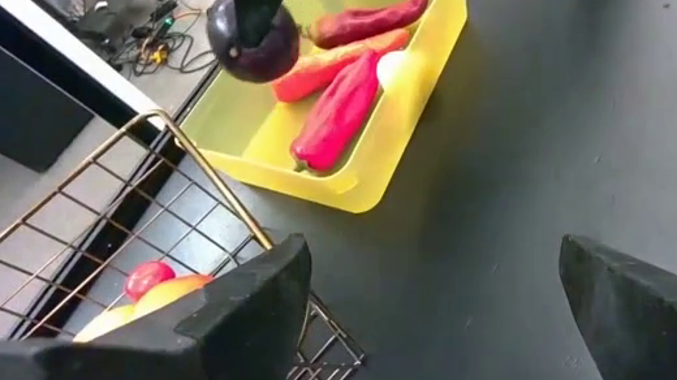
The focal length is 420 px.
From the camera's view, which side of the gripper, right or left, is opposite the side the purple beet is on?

right

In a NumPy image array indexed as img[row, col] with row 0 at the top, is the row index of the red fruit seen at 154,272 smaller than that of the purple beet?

no

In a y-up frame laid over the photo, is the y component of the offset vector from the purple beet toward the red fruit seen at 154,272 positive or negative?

negative

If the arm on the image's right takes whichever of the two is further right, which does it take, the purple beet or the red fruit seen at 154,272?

the purple beet

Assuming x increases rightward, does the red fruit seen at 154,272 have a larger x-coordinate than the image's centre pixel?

no

